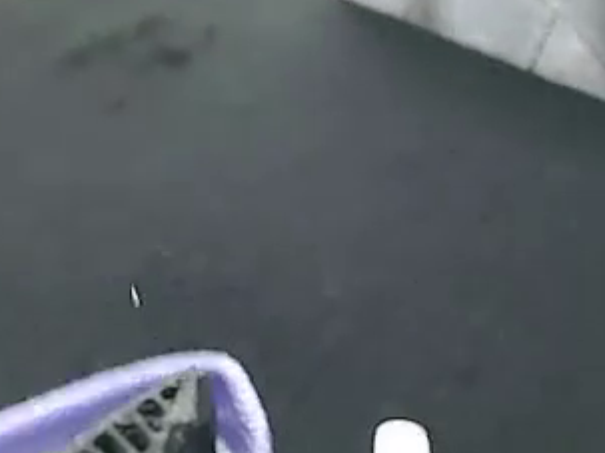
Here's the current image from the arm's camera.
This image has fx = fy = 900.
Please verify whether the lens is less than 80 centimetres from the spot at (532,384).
Yes.

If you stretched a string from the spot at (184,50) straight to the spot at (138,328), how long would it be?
Approximately 20.8 centimetres.

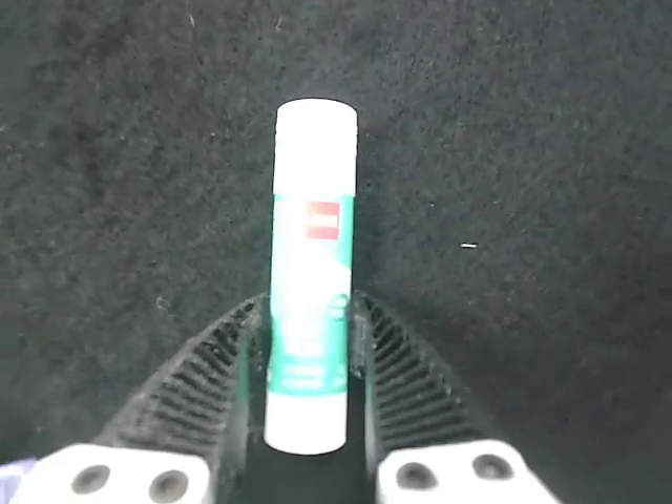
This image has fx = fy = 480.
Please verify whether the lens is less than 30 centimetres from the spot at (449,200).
Yes.

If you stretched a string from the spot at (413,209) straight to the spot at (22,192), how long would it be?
Approximately 12.4 centimetres.

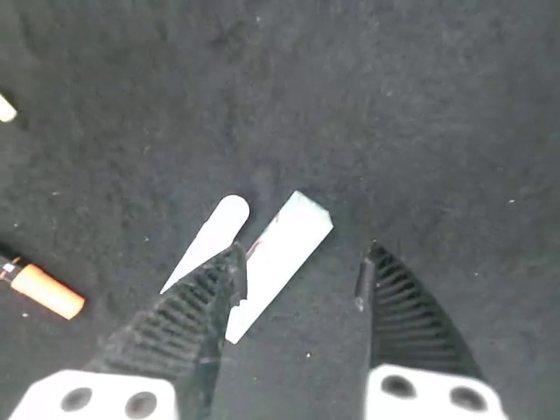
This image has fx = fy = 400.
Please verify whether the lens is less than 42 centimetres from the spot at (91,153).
Yes.

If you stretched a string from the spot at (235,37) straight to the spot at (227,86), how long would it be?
Approximately 1.9 centimetres.

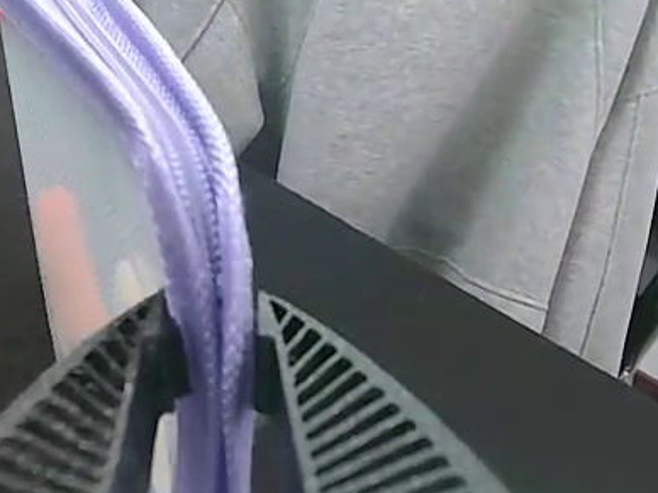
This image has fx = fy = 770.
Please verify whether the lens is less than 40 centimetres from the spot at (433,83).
No.

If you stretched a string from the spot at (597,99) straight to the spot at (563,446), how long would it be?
Approximately 25.4 centimetres.

